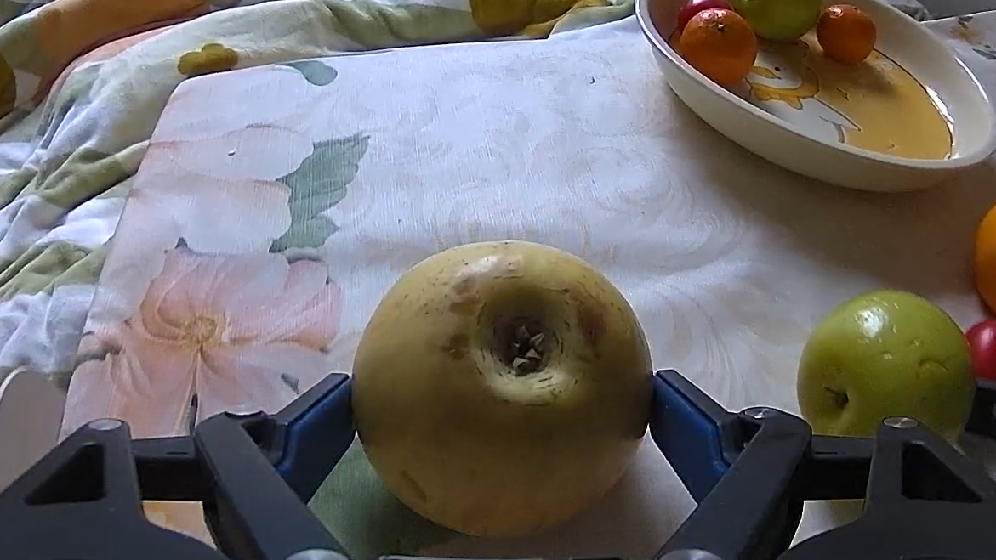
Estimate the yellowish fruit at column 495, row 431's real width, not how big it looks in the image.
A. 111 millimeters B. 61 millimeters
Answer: B. 61 millimeters
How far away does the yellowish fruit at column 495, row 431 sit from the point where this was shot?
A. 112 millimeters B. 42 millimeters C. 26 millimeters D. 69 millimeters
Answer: A. 112 millimeters
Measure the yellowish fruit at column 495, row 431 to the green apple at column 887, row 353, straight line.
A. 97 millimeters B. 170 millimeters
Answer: A. 97 millimeters
